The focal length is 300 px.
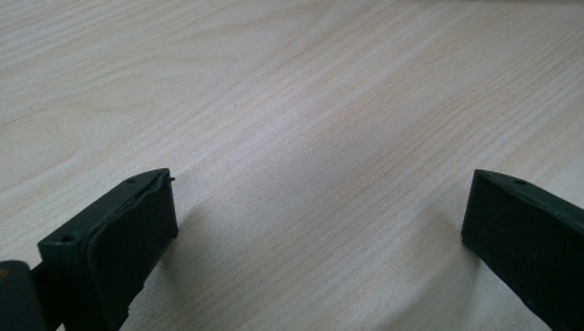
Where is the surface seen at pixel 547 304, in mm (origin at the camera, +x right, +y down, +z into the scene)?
(52, 28, 60)

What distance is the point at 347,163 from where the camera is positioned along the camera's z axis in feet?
0.352

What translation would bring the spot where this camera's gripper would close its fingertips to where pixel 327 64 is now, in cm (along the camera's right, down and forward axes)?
(0.5, -5.0, 1.6)

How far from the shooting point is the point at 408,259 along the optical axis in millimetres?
92

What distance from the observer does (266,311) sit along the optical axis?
8.6cm

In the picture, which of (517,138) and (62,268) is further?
(517,138)

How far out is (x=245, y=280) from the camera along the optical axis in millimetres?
90

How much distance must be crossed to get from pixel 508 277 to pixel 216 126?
0.100 meters

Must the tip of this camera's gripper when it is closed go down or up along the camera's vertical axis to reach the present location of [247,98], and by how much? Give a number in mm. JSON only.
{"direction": "up", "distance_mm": 33}

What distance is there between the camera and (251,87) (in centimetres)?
12.3

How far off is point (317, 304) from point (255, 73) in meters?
0.091

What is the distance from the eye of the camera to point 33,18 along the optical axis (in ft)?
0.466

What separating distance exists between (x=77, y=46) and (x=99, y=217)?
0.367ft

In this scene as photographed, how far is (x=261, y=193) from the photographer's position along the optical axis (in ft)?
0.336

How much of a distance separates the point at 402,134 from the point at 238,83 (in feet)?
0.225

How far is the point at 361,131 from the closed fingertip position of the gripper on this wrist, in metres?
0.025

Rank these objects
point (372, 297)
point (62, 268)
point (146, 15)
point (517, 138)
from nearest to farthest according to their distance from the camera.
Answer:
point (62, 268) → point (372, 297) → point (517, 138) → point (146, 15)

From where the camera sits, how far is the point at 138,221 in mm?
69

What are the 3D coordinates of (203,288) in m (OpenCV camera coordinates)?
(-0.026, 0.037, 0.089)

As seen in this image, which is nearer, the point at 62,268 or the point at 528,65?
the point at 62,268

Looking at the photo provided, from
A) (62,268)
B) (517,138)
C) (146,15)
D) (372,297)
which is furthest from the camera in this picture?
(146,15)

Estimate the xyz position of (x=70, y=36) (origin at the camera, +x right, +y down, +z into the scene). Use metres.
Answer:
(-0.101, -0.059, 0.137)

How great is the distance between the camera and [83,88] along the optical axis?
0.123 m

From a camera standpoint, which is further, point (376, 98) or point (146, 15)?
point (146, 15)

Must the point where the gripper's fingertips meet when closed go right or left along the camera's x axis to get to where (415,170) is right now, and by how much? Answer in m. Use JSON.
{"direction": "right", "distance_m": 0.034}

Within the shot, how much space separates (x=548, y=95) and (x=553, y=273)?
0.314 feet
